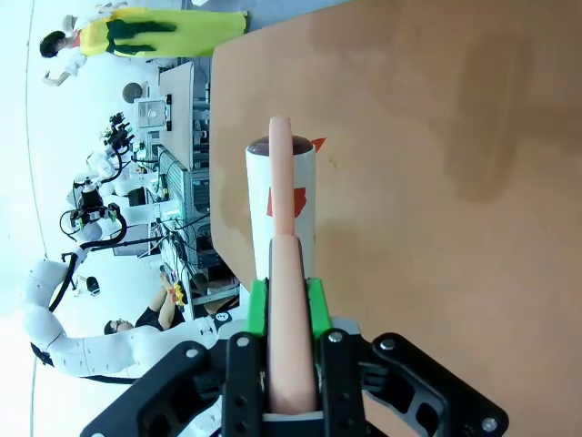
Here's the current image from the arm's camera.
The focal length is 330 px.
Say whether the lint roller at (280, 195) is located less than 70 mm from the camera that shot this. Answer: Nope
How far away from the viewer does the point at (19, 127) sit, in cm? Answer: Around 375.1 cm
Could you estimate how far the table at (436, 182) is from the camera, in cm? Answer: Around 30.8 cm
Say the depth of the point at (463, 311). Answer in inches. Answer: Around 11.5 in
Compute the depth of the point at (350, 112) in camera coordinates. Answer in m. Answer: Around 0.402 m
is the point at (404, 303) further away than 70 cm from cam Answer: Nope
